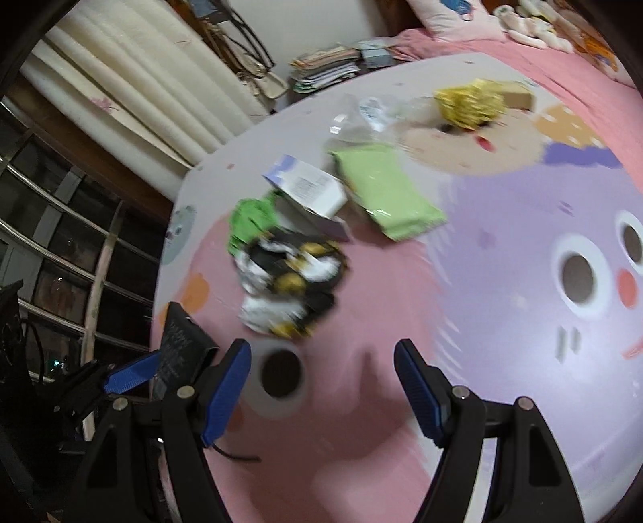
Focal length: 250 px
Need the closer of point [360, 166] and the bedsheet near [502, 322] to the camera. bedsheet near [502, 322]
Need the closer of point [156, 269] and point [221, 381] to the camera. point [221, 381]
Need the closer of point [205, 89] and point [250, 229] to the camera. point [250, 229]
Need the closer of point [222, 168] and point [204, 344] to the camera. point [204, 344]
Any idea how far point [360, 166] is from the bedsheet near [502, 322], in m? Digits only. 0.163
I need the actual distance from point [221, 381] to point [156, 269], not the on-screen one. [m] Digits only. 0.590
